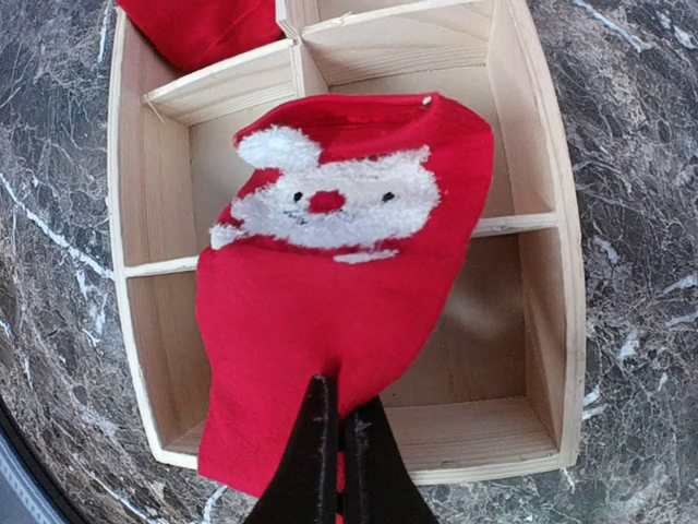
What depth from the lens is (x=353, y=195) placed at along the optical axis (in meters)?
0.091

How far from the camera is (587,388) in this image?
137 mm

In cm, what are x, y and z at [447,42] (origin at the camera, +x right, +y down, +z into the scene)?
(4.3, -8.6, 12.5)

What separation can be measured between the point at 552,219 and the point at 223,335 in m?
0.095

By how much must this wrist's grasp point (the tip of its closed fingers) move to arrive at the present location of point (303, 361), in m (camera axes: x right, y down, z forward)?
(-0.009, -0.007, 0.006)

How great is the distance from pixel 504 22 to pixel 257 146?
0.297ft

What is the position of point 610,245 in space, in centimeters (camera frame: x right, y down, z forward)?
(11.8, -0.8, 13.2)

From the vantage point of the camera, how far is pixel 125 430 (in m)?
0.200

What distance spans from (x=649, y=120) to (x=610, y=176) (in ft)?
0.127

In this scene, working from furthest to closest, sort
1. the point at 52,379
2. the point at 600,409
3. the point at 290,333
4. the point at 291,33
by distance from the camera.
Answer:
the point at 52,379 > the point at 600,409 > the point at 291,33 > the point at 290,333

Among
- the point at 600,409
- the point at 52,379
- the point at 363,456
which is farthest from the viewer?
the point at 52,379

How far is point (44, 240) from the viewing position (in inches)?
8.31

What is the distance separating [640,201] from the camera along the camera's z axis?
127mm

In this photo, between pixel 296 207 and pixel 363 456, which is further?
pixel 296 207

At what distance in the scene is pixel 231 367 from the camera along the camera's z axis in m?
0.096

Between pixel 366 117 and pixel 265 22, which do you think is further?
pixel 265 22

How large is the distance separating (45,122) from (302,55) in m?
0.229

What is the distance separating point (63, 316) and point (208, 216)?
0.472ft

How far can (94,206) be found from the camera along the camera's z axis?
0.641 ft

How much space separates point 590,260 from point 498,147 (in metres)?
0.062

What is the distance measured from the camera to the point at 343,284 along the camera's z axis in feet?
0.279

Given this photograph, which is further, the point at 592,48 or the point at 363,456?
the point at 592,48

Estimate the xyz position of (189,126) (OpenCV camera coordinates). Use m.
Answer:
(-0.075, -0.069, 0.171)

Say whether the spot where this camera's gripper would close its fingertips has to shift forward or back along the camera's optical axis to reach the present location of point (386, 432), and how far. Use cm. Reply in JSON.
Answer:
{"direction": "back", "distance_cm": 2.3}

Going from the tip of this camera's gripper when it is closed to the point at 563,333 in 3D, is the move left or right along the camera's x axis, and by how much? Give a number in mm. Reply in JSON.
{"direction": "right", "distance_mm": 64}

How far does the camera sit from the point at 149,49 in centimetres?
13.9

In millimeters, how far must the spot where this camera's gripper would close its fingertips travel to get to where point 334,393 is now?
11
